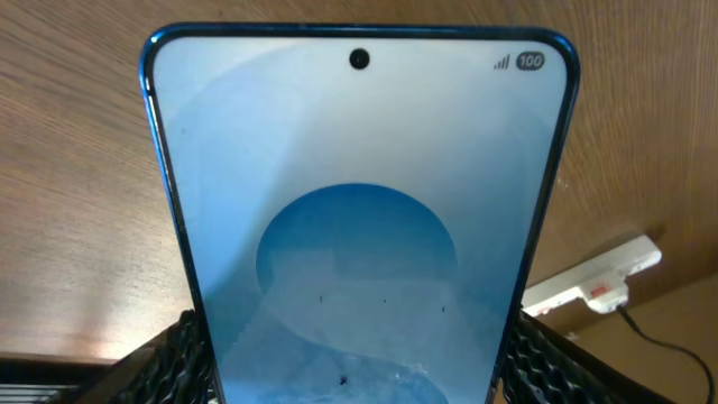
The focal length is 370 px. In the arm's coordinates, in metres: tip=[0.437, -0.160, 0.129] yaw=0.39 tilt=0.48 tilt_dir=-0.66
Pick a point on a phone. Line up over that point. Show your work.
Phone: at (360, 139)
Where the gripper would land: (356, 331)
Gap right in the picture ≈ 0.004 m
Gap up in the picture ≈ 0.052 m
Picture right, in the arm's axes = (cos(yaw), sin(yaw)) = (cos(0.39), sin(0.39)) = (0.925, 0.380)
Picture up, in the arm's axes = (-sin(yaw), cos(yaw)) = (-0.380, 0.925)
Move = gap right · picture right + gap up · picture up = 0.004 · (0.925, 0.380) + 0.052 · (-0.380, 0.925) = (-0.016, 0.050) m
Target = tip + move = (0.437, -0.160) + (-0.016, 0.050) = (0.421, -0.110) m
Distance to move = √((-0.016)² + 0.050²) = 0.052 m
Lined up already (within 0.02 m)? 0.052 ≥ 0.02, so no
